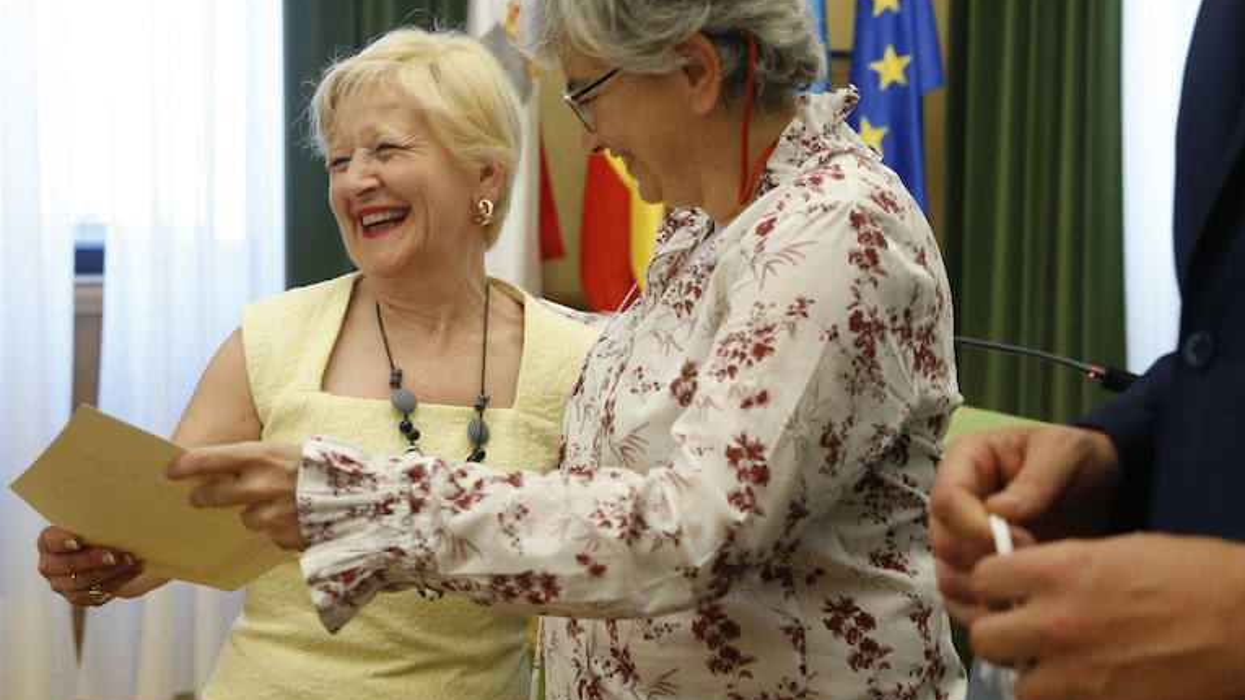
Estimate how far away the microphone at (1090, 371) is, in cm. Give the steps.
Edge pixels: (954, 340), (1131, 384)
Actual span across the line of sight ~ 25.7 cm
Apparent span = sqrt((1131 - 954)**2 + (384 - 340)**2) = 182 px
Focal length ~ 1300 px
Depth = focal length * actual span / apparent span = 1300 * 25.7 / 182 = 183.6 cm
